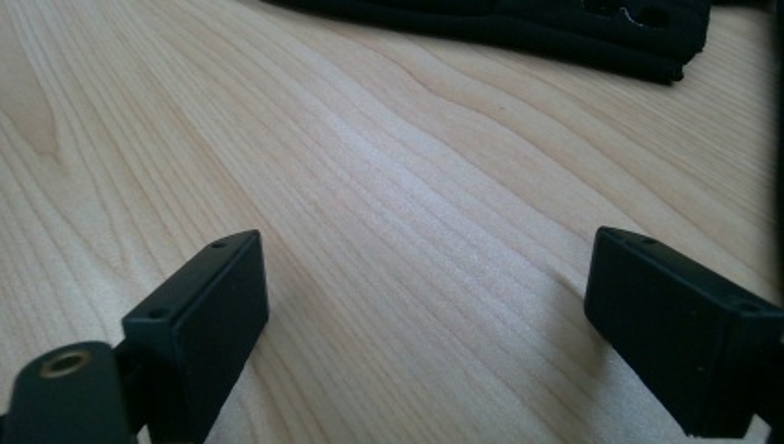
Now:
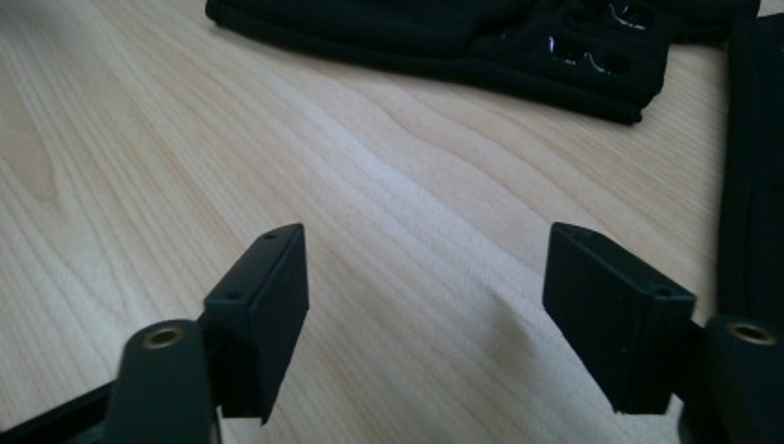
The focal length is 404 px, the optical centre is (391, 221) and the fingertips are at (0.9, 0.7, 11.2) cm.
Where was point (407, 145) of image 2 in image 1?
[428, 103]
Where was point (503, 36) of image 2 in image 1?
out of view
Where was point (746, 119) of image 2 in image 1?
out of view
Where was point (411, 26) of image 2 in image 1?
out of view
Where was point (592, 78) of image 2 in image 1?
[629, 33]
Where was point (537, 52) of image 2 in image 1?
[567, 8]
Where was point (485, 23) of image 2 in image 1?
out of view
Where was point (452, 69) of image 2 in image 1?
[475, 27]
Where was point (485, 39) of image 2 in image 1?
out of view
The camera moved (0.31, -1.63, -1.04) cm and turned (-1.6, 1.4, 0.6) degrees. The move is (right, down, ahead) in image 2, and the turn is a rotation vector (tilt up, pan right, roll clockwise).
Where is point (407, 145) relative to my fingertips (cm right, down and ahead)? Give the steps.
In image 1: (428, 103)
Lens distortion: small
Corrected for the turn = (428, 103) rotated by (1.6, -1.4, -0.6) degrees = (417, 91)
Parallax in y = 91 - 145 = -54 px
Pixels from centre = 91 - 221 = -130 px
Depth = (focal length · move down - pixels from centre · move ahead) / parallax = (404 · (-1.63) - (-130) · (-1.04)) / (-54) = (-658.52 - 135.2) / (-54) = -793.72 / (-54) = 14.7 cm
Right of the camera = (x - centre x) · depth / focal length = (407 - 391) · 14.7 / 404 = 0.6 cm
Down from the camera = (y - centre y) · depth / focal length = (145 - 221) · 14.7 / 404 = -2.8 cm
From the fingertips = (right, down, depth) - fingertips = (0.6, -2.8, 14.7) - (0.9, 0.7, 11.2) = (-0.3, -3.5, 3.5) cm
If I closed now, would that point be between the fingertips? no
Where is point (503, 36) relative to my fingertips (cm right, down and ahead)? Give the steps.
In image 1: out of view, so can't triangulate
Estimated depth ≈ 15.5 cm
Right of the camera = (x - centre x) · depth / focal length = (503 - 391) · 15.5 / 404 = 4.3 cm
Down from the camera = (y - centre y) · depth / focal length = (36 - 221) · 15.5 / 404 = -7.1 cm
From the fingertips = (right, down, depth) - fingertips = (4.3, -7.1, 15.5) - (0.9, 0.7, 11.2) = (3.4, -7.8, 4.3) cm
If I closed now, would that point be between the fingertips? no
